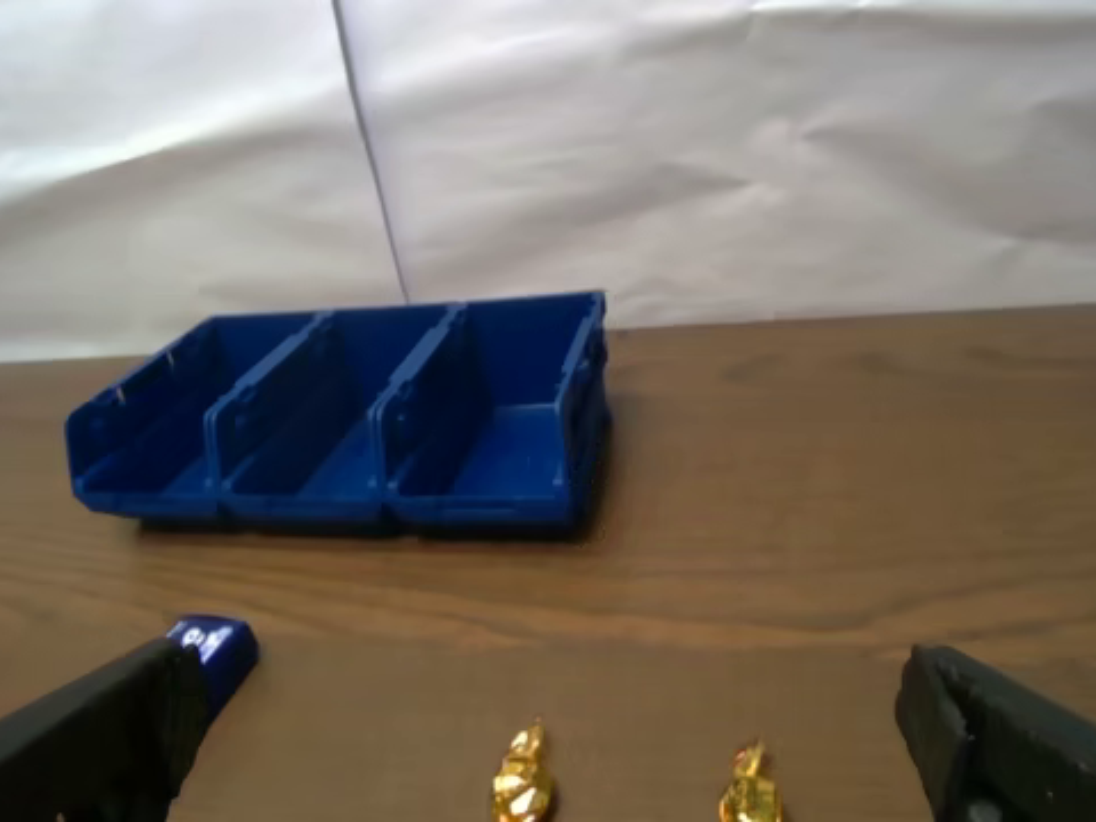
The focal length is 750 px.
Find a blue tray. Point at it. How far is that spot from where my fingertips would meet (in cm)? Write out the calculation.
Where the fingertips would meet: at (562, 647), depth ≈ 9.9 cm
Blue tray: at (414, 414), depth ≈ 41.4 cm
Forward = object depth - fingertip depth = 41.4 - 9.9 = 31.5 cm
Right of the fingertips ≈ -8.1 cm
Down from the fingertips ≈ -3.3 cm
Distance = √(forward² + right² + down²) = √(31.5² + (-8.1)² + (-3.3)²) = 32.7 cm
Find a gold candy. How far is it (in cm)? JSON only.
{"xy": [521, 784], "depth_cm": 26.7}
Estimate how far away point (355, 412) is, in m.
0.538
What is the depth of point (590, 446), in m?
0.426
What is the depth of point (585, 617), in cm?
34.8
